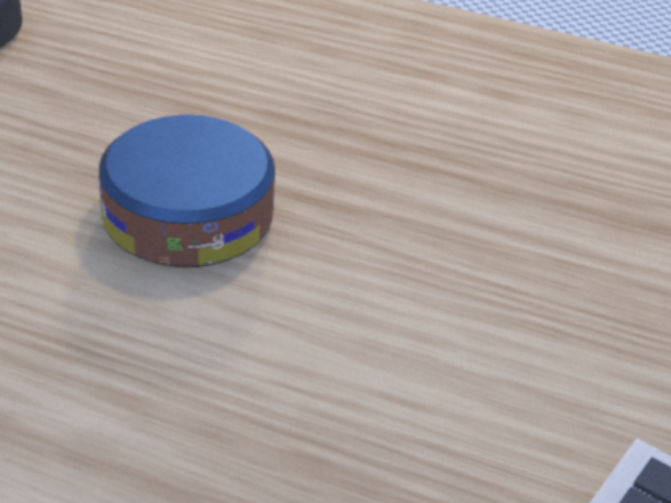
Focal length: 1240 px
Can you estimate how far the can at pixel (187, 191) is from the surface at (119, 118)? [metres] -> approximately 0.122 metres
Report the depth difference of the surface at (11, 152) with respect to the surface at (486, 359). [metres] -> approximately 0.091 metres
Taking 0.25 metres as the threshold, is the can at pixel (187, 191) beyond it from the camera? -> yes
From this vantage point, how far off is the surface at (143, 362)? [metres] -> approximately 0.535 metres
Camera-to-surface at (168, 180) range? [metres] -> approximately 0.576 metres
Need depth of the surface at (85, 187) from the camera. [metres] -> approximately 0.625 metres
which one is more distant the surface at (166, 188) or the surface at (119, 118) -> the surface at (119, 118)
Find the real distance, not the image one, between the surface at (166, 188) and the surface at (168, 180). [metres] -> approximately 0.006 metres
